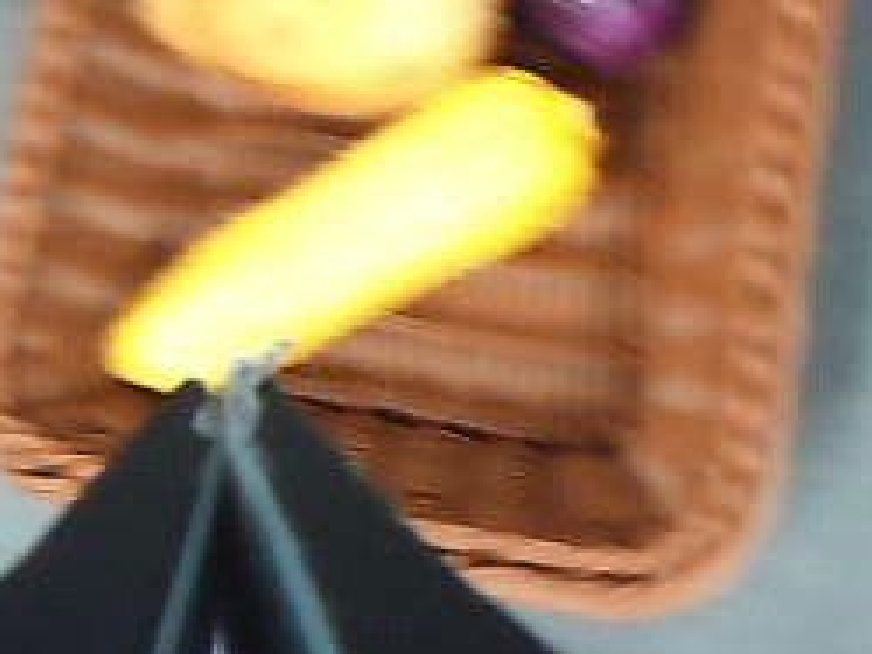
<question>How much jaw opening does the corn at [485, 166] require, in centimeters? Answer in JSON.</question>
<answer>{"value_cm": 3.7}</answer>
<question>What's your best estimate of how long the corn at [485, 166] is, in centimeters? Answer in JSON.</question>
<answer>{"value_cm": 13.5}</answer>
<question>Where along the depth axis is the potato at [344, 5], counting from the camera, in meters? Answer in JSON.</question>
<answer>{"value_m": 0.378}</answer>
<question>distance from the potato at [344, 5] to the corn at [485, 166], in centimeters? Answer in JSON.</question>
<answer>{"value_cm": 5.1}</answer>
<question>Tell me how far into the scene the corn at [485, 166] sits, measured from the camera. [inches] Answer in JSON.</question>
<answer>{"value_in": 14.8}</answer>
